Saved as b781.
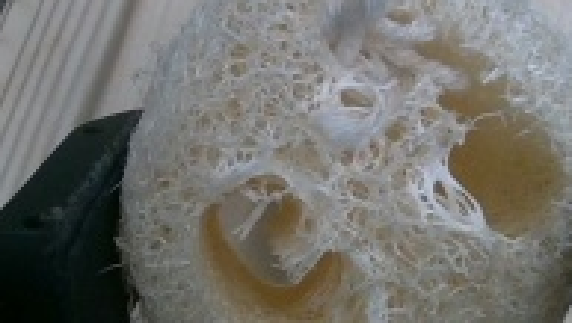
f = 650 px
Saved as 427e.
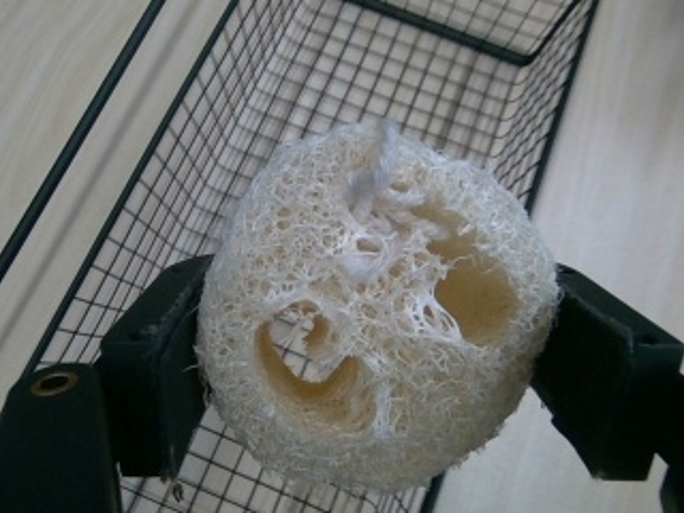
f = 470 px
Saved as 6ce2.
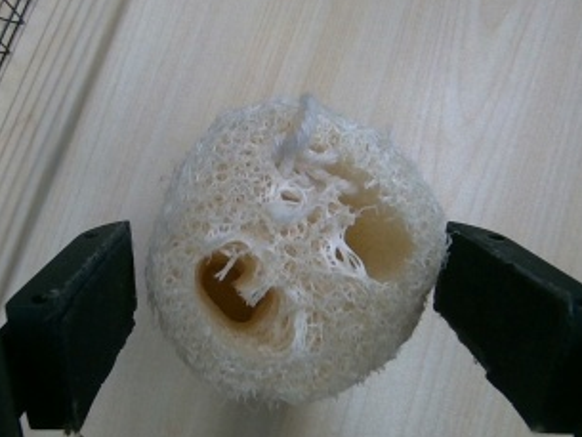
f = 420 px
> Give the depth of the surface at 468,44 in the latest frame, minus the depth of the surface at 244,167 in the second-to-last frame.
-80 mm
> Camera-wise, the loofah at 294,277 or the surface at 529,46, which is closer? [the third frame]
the loofah at 294,277
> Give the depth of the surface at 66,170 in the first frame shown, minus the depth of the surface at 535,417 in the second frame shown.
-163 mm
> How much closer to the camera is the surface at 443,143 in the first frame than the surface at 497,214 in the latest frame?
98 mm
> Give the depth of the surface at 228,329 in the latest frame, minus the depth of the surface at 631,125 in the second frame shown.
-203 mm
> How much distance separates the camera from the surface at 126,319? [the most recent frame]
91 mm
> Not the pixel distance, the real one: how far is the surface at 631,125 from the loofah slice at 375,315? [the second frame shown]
285 mm
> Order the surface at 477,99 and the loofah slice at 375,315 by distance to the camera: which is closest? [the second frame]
the loofah slice at 375,315
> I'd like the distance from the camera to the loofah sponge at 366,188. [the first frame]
73 mm
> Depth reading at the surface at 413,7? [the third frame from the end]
73 mm
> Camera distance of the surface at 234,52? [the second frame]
272 mm
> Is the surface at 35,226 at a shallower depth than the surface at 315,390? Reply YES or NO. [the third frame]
NO
